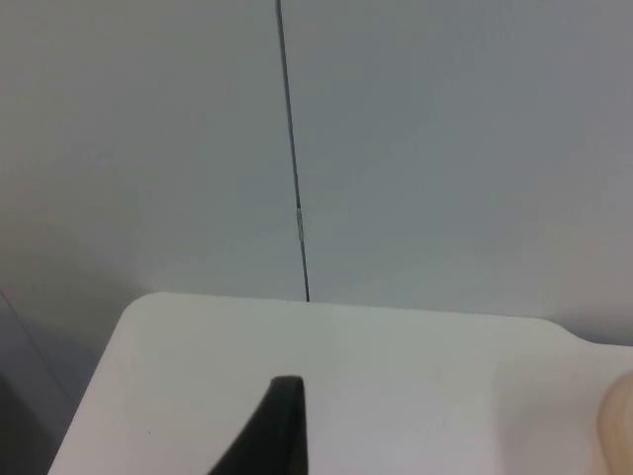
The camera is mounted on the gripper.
[request] Give me the depth of the point at <65, 36>. Report lengths in m.
[reply] 0.491 m.
[request] Check if the point at <271, 134> is closer to camera than the point at <128, 410>.
[reply] Yes.
[request] The point at <379, 105> is less than 1 m from camera, true?
[reply] Yes.
[request] The point at <351, 427>: less than 0.5 m from camera?
[reply] No.
[request] Does the point at <42, 184> appear closer to the camera than the point at <225, 60> in this picture?
[reply] No.
